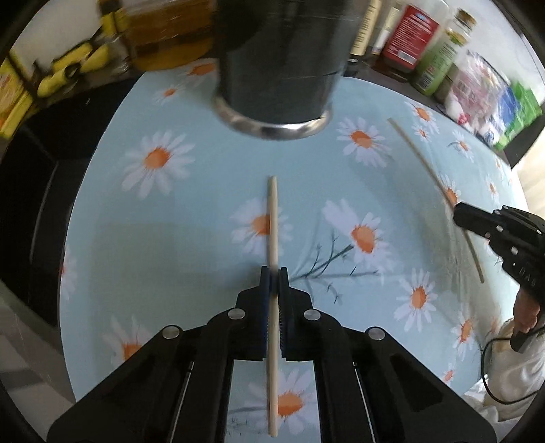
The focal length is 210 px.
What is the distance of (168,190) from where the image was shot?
140 mm

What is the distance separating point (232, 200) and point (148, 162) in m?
0.080

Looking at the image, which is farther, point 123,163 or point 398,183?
point 398,183

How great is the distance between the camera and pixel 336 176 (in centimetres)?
16.1

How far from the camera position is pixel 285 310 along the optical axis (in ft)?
0.273

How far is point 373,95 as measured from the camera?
0.210 metres

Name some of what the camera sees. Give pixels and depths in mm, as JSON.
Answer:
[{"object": "chopstick", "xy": [271, 217], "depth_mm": 143}, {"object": "dark holder", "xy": [276, 61], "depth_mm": 102}]

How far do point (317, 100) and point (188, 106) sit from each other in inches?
4.70

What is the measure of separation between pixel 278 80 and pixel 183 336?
152 mm

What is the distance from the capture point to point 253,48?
95 millimetres

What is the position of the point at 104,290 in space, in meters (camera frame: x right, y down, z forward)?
(-0.121, 0.050, 0.110)

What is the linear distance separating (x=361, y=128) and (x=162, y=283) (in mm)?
220

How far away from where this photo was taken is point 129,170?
0.461 feet

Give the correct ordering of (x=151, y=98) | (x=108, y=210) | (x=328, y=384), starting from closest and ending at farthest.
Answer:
1. (x=328, y=384)
2. (x=108, y=210)
3. (x=151, y=98)

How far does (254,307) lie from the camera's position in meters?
0.086

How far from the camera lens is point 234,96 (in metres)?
0.142

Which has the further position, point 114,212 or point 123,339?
point 114,212

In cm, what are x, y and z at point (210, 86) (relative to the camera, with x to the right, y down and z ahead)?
(-6.5, -14.3, 18.1)
